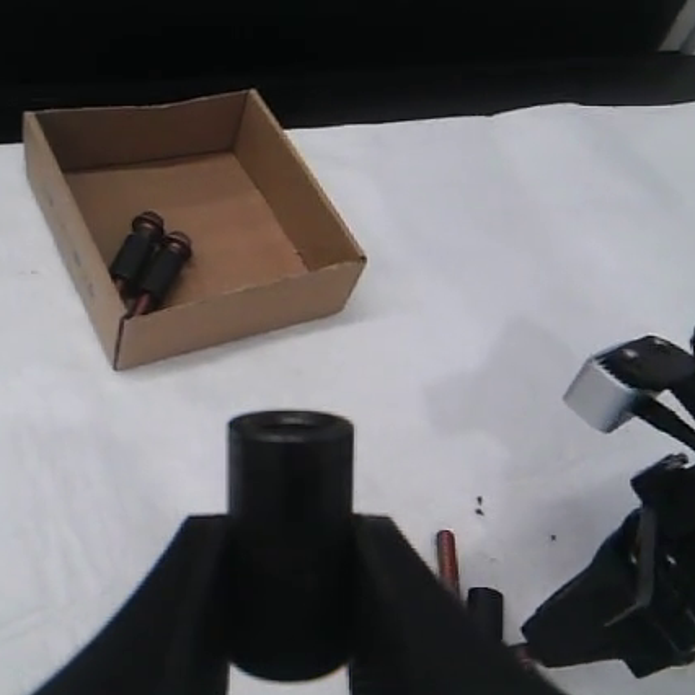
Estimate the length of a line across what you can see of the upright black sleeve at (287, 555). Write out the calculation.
True size ≈ 3.7 cm
Endpoints: (287, 410), (287, 681)
Apparent size = 681 - 410 = 271 px
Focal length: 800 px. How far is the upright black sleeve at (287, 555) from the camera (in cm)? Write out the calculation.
Distance = focal length * true size / apparent size = 800 * 3.7 / 271 = 10.9 cm
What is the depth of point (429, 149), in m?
0.606
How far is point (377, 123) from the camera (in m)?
0.620
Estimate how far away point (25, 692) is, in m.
0.333
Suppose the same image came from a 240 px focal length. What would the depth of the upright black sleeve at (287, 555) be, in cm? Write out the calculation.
Distance = focal length * true size / apparent size = 240 * 3.7 / 271 = 3.3 cm
